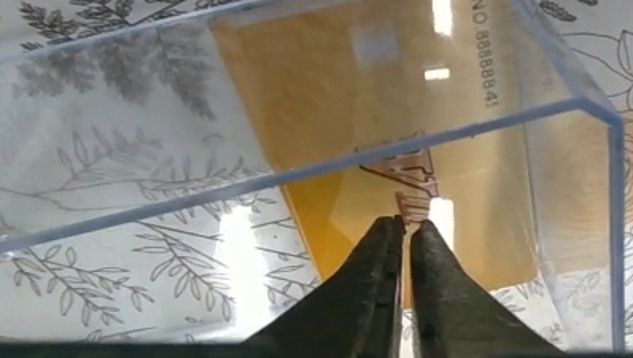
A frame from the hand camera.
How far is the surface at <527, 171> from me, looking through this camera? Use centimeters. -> The surface at <527, 171> appears at a camera distance of 16.5 cm.
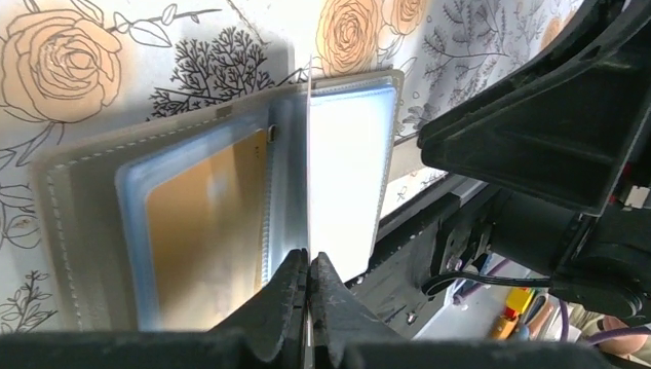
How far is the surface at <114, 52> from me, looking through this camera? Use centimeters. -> The surface at <114, 52> appears at a camera distance of 11.0 cm.
